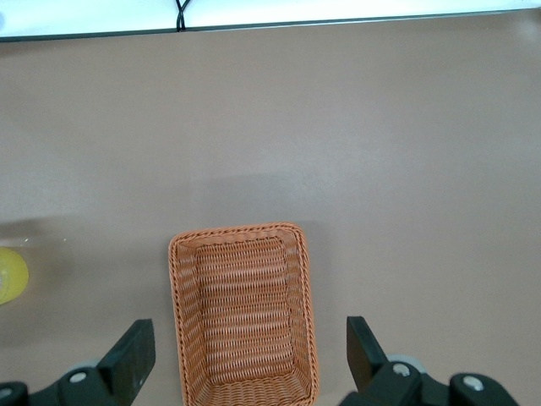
depth check: the empty basket at pixel (182, 322) beyond the spot at (406, 374)? Yes or no?
yes
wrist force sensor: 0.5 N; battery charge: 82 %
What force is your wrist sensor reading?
0.5 N
what depth is the spot at (212, 151) at
A rough figure will do.
64 centimetres
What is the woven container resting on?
It is resting on a smooth greyish-beige surface.
How far into the scene is the spot at (114, 274), counting from the camera? A rough figure will do.
63 centimetres
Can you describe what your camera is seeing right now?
A woven brown basket sits on a plain greyish-beige surface, with part of a yellow object at the left edge, two dark gripper fingers at the bottom and a bright strip along the top.
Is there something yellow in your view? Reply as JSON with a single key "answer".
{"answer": "yes"}
